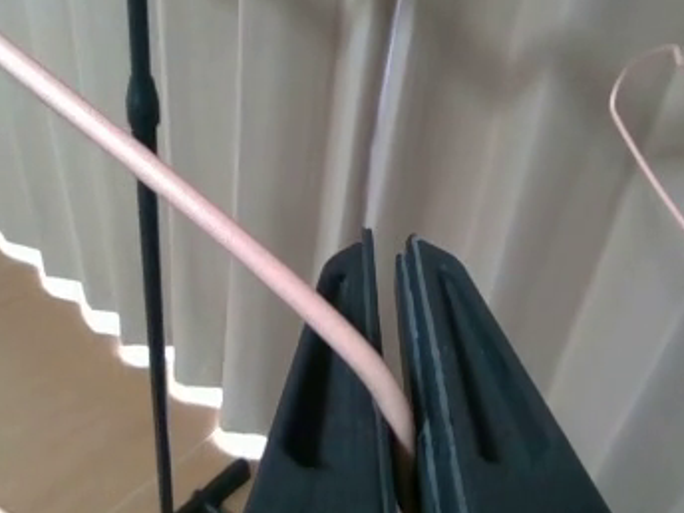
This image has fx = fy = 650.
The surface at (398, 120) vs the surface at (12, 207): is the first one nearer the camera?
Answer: Yes.
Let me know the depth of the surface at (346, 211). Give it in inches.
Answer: 31.9
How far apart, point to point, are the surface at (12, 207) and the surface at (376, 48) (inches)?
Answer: 44.5
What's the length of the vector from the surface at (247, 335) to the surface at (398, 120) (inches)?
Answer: 21.2
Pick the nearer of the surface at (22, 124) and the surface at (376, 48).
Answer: surface at (376, 48)
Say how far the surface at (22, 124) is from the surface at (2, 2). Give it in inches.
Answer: 9.0
